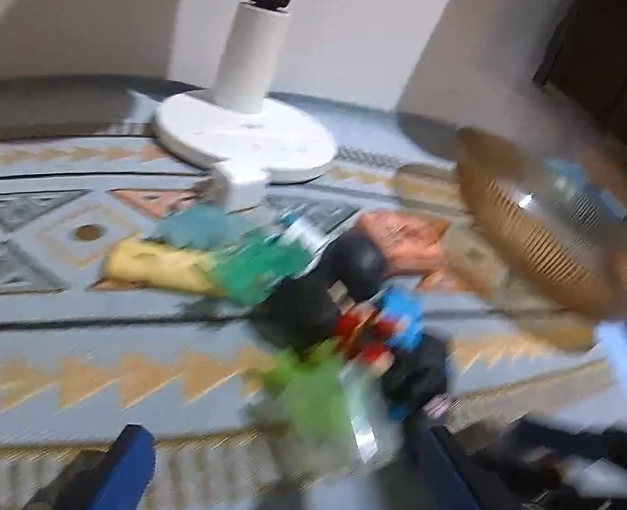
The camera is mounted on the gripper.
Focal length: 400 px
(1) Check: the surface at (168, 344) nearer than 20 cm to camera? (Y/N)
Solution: Y
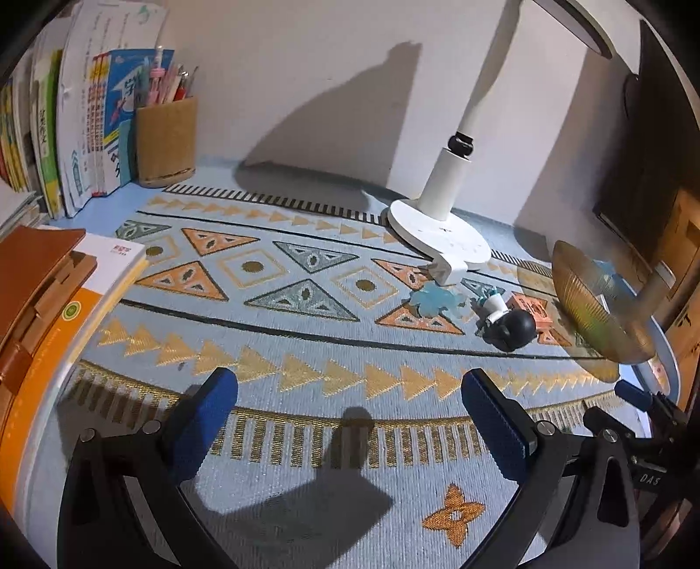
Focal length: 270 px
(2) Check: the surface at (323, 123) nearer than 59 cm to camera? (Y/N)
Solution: Y
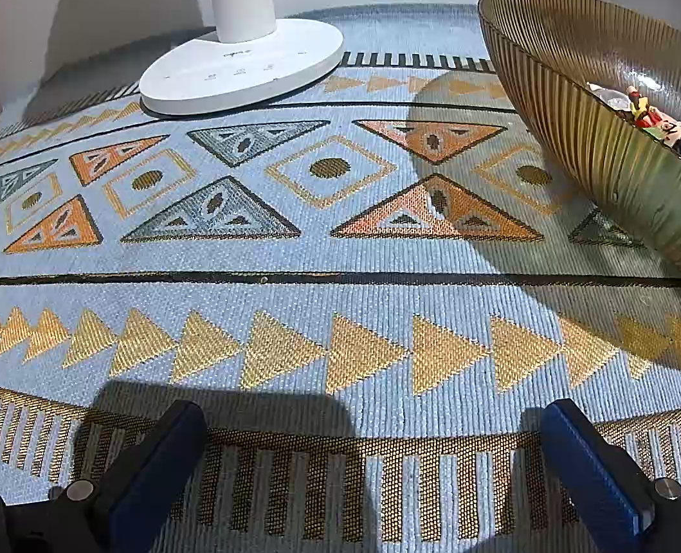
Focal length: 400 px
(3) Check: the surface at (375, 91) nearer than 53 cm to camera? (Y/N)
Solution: Y
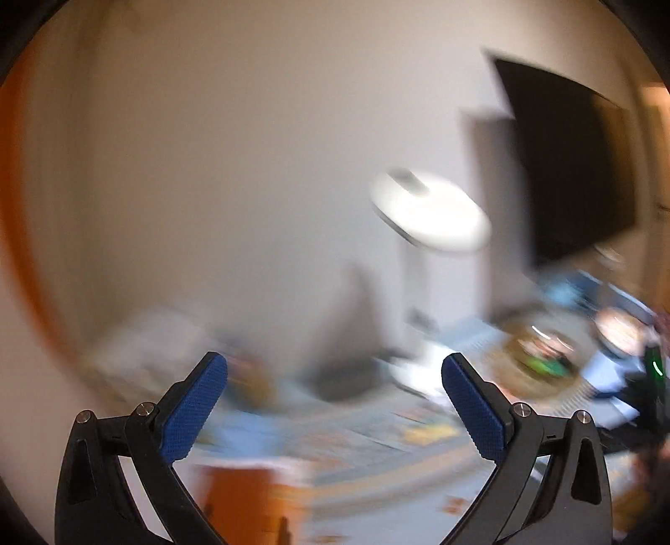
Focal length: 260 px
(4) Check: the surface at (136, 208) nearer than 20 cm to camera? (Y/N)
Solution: N
